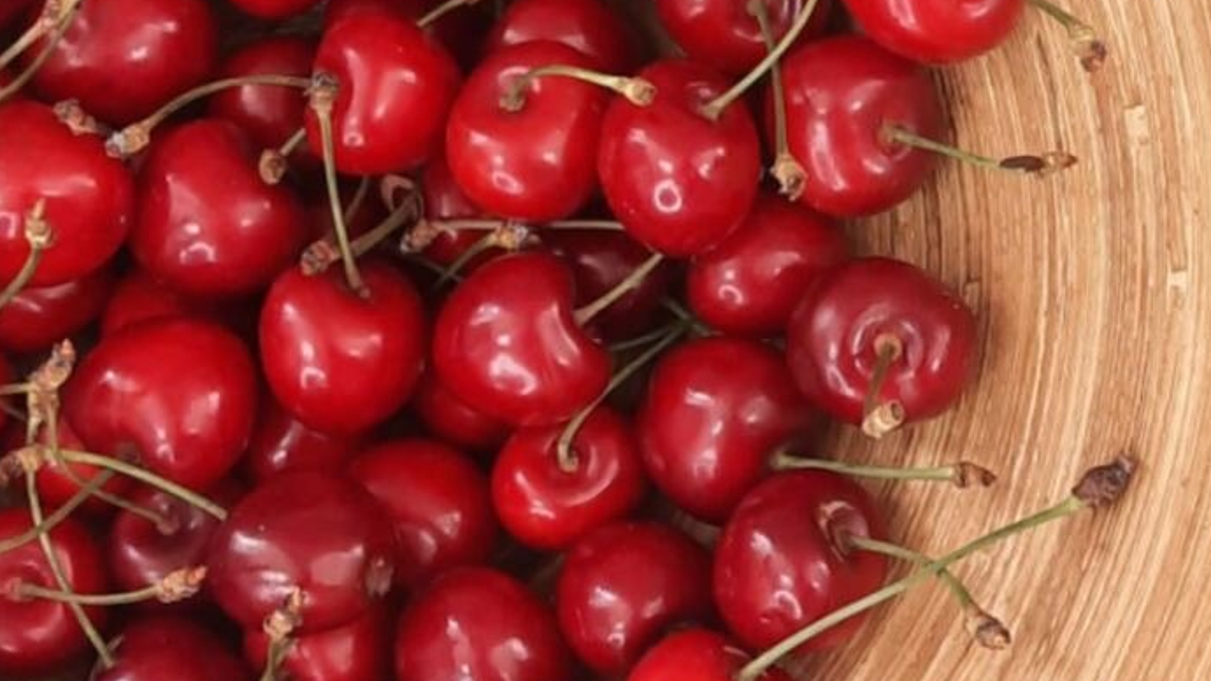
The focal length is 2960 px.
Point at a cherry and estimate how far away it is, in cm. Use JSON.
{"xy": [680, 160], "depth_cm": 35.2}
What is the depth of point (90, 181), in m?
0.366
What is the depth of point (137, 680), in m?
0.370
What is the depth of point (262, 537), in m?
0.356
